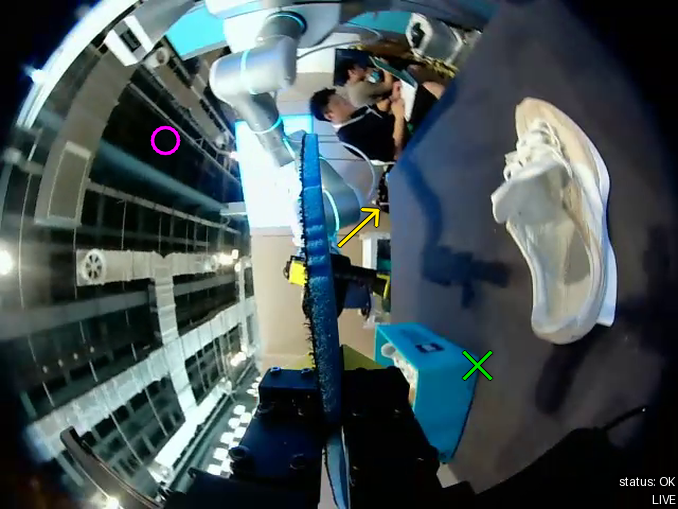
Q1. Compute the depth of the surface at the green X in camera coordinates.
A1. Approximately 0.34 m.

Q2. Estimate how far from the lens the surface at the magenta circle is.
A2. The depth is 3.47 m.

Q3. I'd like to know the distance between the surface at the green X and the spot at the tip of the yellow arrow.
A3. Looks like 2.02 m.

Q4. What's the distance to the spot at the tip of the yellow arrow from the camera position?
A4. Looks like 2.22 m.

